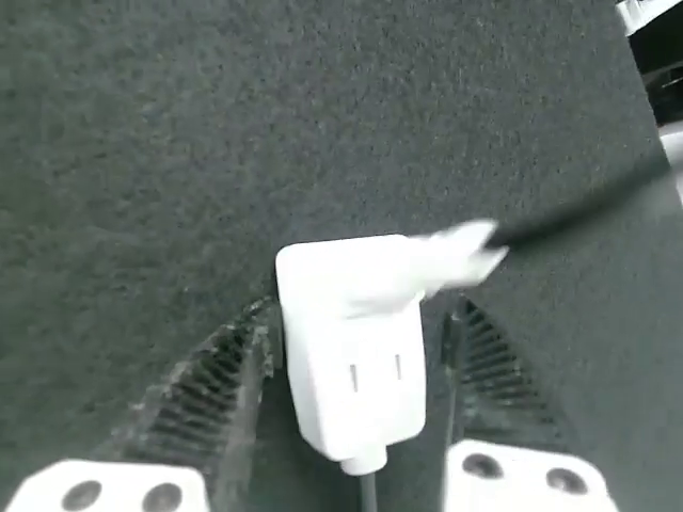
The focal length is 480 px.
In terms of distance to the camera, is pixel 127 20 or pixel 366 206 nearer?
pixel 127 20

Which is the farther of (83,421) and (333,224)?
(333,224)

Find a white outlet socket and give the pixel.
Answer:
[347, 364]

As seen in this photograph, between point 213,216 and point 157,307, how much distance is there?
0.082ft

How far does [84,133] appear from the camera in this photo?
0.10 m

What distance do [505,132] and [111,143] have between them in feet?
0.41

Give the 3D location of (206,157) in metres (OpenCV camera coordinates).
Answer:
(-0.031, -0.022, 0.115)

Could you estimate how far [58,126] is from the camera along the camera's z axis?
10.1 centimetres

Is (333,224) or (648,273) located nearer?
(333,224)

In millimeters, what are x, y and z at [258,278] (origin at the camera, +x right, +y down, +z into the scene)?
(-19, 8, 122)

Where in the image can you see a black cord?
(576, 219)

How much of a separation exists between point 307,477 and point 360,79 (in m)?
0.11

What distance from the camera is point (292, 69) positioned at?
12.8 cm

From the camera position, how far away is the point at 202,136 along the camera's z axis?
11.5cm

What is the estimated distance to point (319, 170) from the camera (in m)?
0.13

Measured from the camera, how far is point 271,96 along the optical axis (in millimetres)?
125

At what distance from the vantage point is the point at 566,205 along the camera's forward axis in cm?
18.1

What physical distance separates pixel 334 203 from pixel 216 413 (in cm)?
6.5

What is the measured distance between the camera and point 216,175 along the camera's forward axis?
0.12 metres
